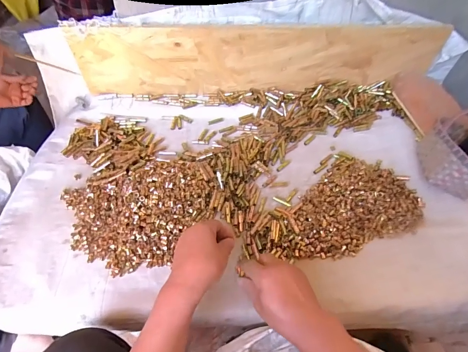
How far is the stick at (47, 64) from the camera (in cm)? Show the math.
Endpoints: (14, 54), (80, 74)
True size ≈ 18.5 cm
Size in pixels = sqrt((80 - 14)^2 + (74 - 54)^2) = 69 px
Focal length ≈ 290 px
Distance from the camera = focal length * true size / size in pixels = 290 * 18.5 / 69 = 77.8 cm
